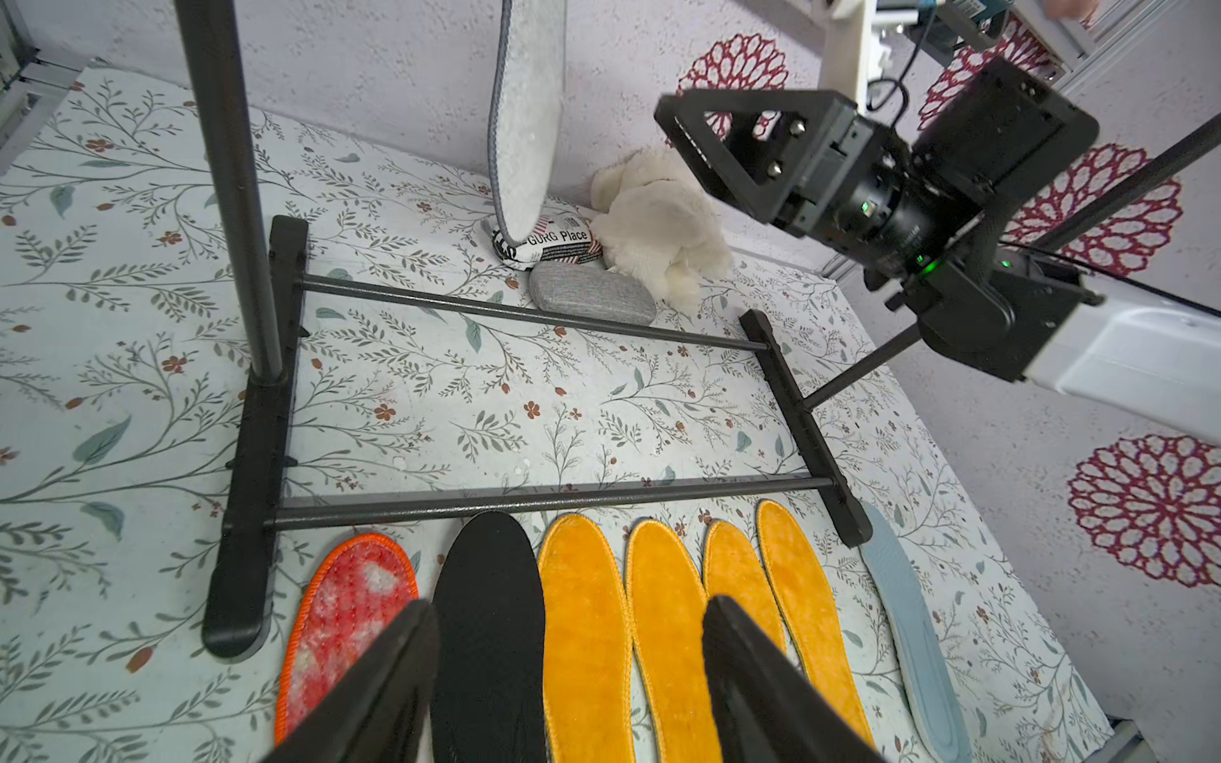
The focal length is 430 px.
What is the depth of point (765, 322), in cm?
64.3
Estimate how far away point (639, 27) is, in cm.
50.7
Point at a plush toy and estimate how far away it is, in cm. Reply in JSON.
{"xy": [659, 226], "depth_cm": 49.9}
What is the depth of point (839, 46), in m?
0.24
